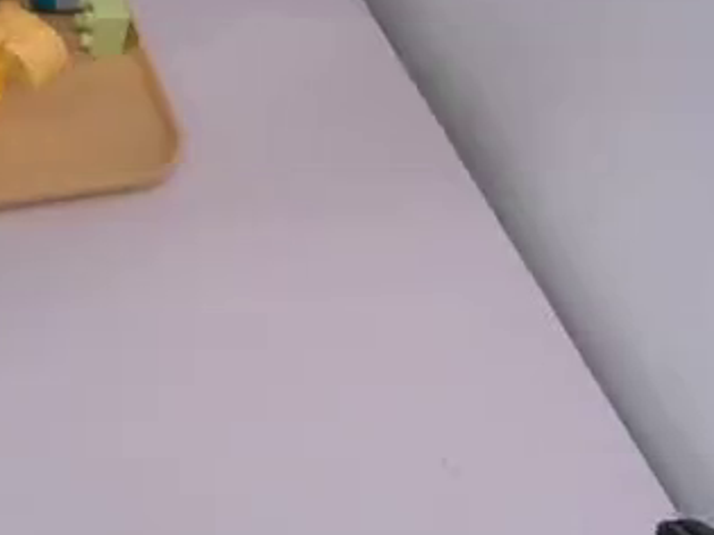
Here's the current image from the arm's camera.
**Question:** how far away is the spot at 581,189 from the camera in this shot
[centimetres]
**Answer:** 52.7

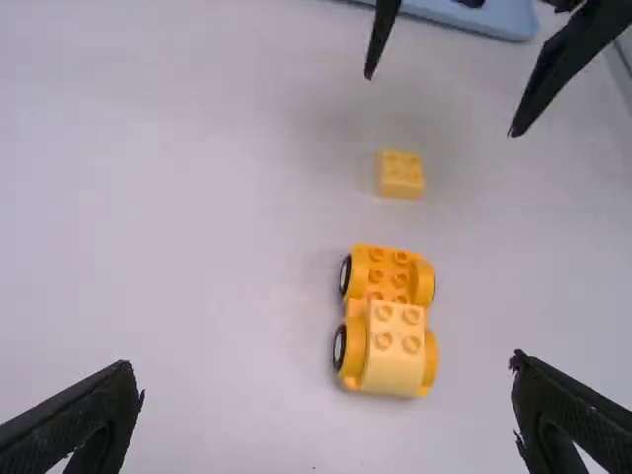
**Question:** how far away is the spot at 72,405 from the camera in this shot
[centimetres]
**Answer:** 7.1

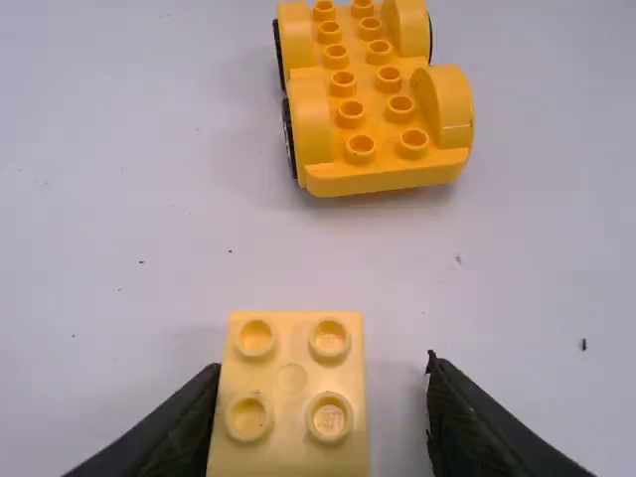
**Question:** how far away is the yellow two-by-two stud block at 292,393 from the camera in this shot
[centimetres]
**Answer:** 8.0

